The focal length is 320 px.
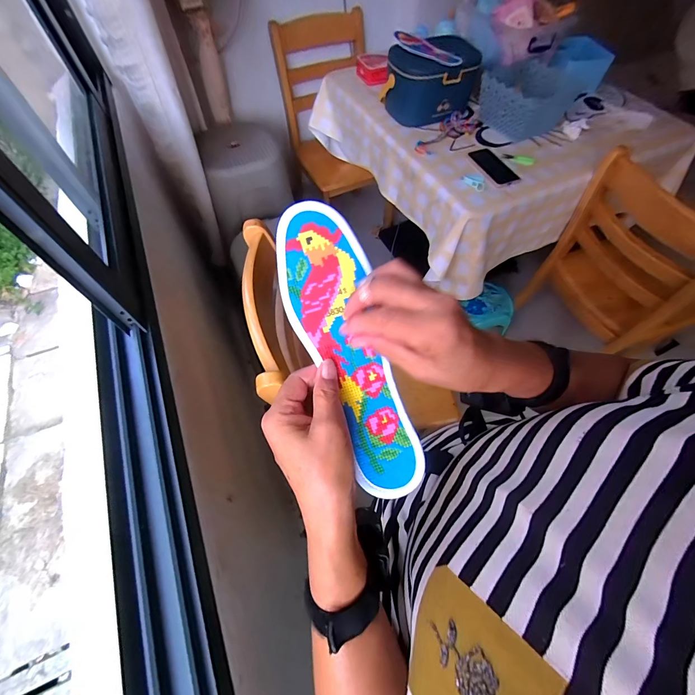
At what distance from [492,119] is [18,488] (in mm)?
2557

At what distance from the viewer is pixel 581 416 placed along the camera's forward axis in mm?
246

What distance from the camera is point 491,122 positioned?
1085 millimetres

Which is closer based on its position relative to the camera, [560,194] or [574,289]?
[560,194]

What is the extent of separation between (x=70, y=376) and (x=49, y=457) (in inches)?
17.40

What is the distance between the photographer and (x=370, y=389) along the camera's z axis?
0.918 feet

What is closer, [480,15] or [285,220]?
[285,220]

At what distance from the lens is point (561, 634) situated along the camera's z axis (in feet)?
0.510

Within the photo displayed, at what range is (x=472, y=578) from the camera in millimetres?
201

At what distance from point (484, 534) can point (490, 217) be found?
0.870m

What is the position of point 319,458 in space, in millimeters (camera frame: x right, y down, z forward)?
(-20, 78, 227)

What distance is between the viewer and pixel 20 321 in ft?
6.616

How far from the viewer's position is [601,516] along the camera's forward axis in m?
0.187

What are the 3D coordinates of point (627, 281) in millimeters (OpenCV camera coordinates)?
(932, -221, 1071)

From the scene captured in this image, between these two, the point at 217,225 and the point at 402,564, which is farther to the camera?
the point at 217,225

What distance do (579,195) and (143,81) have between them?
1317mm

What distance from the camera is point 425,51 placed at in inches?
39.68

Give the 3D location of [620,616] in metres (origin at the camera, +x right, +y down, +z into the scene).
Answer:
(0.126, 0.124, 0.148)

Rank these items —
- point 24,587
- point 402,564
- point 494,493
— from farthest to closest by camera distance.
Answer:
1. point 24,587
2. point 402,564
3. point 494,493

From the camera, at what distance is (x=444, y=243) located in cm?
91.9

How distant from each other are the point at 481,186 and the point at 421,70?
0.410m

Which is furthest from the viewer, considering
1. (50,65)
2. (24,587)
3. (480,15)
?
(24,587)

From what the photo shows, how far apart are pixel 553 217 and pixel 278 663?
4.202ft
